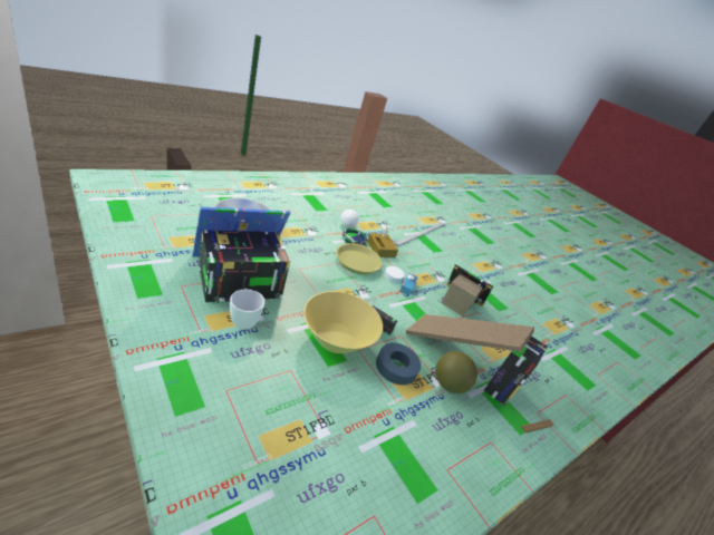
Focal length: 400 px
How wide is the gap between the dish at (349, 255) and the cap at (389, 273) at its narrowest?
around 1.2 cm

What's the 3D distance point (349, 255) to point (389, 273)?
around 9.3 cm

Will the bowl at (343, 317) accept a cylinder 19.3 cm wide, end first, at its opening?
no

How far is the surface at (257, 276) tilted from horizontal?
around 90°

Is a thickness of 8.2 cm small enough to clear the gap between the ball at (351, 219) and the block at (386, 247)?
no

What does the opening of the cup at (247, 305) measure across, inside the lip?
around 4.6 cm

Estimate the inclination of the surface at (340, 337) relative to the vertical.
around 90°

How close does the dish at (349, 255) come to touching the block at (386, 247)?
around 0.9 cm

